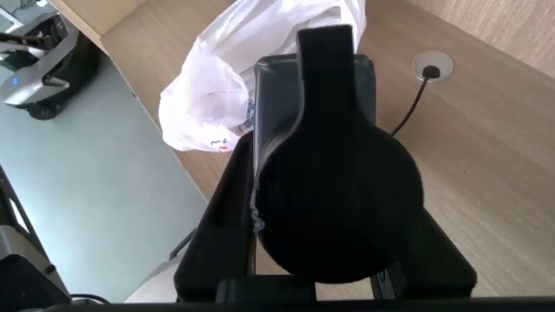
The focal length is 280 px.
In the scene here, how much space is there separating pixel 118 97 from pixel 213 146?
4.795ft

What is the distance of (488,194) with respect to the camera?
351mm

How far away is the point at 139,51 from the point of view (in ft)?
1.99

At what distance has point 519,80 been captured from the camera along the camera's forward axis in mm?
398

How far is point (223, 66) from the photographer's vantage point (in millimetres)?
422

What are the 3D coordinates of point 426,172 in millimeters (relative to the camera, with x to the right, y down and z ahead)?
(200, 23, 379)

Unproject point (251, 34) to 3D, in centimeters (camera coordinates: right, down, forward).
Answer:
(-4.4, -20.5, 47.9)

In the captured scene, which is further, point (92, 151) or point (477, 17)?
point (92, 151)

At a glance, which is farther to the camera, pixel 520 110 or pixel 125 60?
pixel 125 60

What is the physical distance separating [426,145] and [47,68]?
1.79 m

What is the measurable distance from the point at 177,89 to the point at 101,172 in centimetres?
128.2

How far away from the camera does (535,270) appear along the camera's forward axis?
0.31 meters

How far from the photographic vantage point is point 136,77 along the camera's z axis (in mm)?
577

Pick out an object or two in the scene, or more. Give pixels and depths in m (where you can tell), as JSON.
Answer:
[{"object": "box", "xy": [276, 95]}, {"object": "bag", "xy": [217, 87], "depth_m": 0.410}]

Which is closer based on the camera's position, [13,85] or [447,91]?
[447,91]

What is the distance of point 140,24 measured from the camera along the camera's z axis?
0.64m

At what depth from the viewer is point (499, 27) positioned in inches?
15.63

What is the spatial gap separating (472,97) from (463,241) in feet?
0.68
